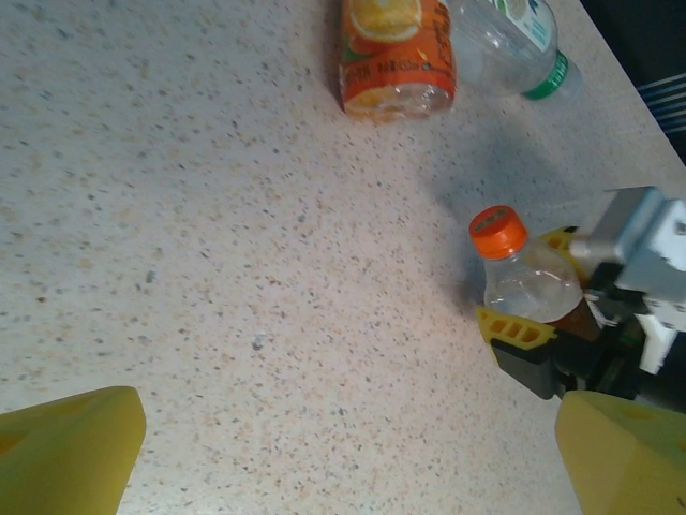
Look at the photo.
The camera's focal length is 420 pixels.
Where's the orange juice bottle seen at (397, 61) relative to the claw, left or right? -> In the photo, the orange juice bottle seen at (397, 61) is found to the right of the gripper.
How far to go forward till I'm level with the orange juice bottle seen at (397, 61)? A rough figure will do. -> Looking down the gripper's axis, the fingertips are behind the orange juice bottle seen at (397, 61) by 16 cm.
